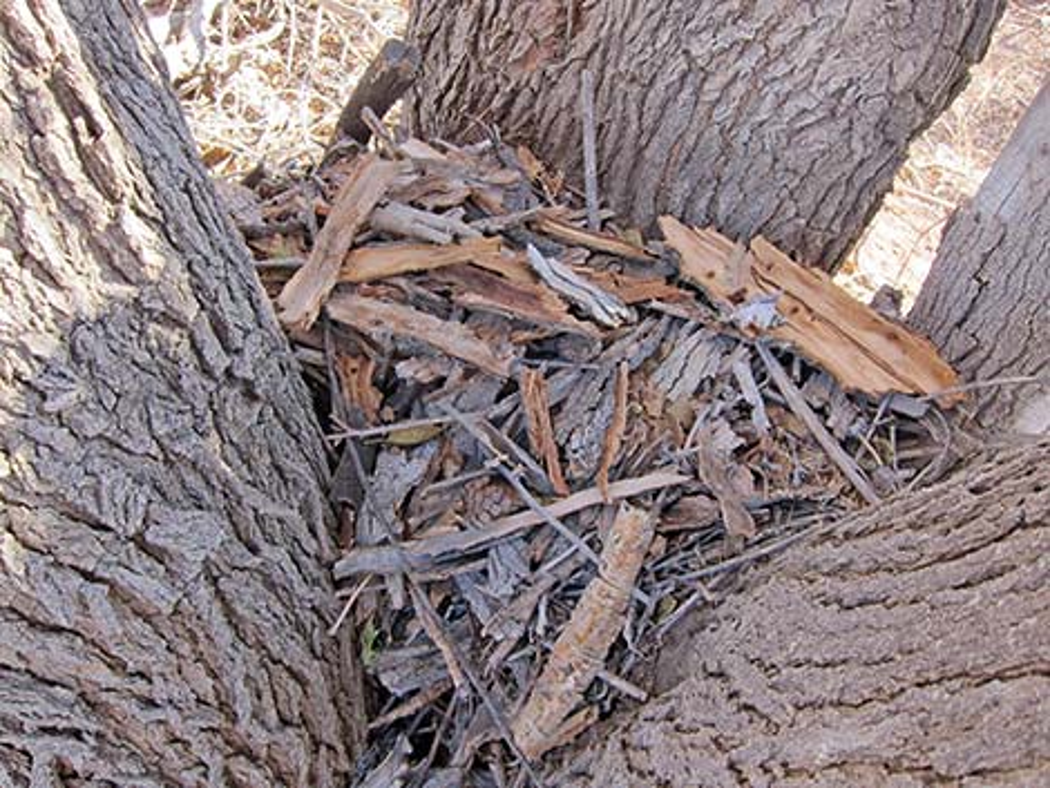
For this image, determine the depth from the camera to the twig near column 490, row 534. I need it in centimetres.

about 106.8cm

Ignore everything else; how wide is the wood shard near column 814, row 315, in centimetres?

about 5.1cm

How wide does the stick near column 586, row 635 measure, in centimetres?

about 3.1cm

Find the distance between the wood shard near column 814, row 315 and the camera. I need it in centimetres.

about 114.2cm

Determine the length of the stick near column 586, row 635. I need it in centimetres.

about 17.0cm

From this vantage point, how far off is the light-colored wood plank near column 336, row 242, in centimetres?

about 111.5cm

